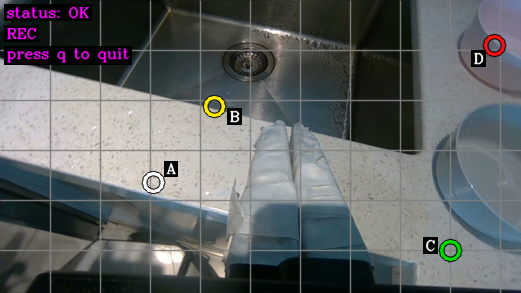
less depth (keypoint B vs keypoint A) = keypoint A
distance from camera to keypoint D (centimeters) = 26
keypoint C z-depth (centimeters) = 20
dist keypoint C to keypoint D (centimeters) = 21
